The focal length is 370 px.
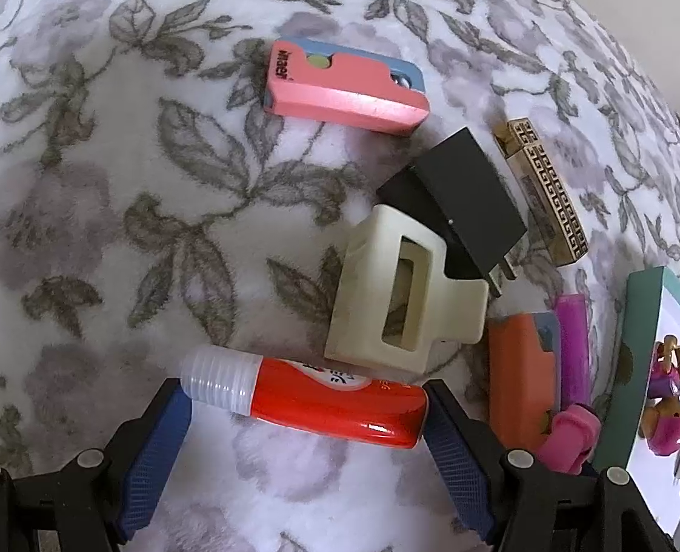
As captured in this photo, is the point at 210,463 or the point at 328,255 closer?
the point at 210,463

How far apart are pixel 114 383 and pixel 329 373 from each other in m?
0.079

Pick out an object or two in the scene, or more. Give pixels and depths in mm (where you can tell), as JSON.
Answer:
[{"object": "flowered blanket", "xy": [61, 211], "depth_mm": 117}, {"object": "gold patterned bar", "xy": [549, 193], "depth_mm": 170}, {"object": "cream hair clip", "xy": [400, 290]}, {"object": "pink box", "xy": [346, 87], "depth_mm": 139}, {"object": "black plug", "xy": [461, 205], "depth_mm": 134}, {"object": "red glue bottle", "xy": [310, 399], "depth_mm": 103}]

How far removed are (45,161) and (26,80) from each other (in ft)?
0.192

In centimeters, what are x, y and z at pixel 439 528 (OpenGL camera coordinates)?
(4.9, -11.5, -13.9)

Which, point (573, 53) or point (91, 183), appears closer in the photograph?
point (91, 183)

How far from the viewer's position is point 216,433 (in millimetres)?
121

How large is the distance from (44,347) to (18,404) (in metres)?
0.028

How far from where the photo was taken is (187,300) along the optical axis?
127mm

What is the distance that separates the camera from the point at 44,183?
116 mm

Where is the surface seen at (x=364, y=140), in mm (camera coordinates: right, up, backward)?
(12, 61, -159)

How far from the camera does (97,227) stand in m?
0.121

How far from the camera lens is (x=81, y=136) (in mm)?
124

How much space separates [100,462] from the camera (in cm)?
6.3

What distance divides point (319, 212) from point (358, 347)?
6.0 cm

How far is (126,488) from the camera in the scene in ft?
0.197

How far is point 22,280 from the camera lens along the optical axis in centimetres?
10.8
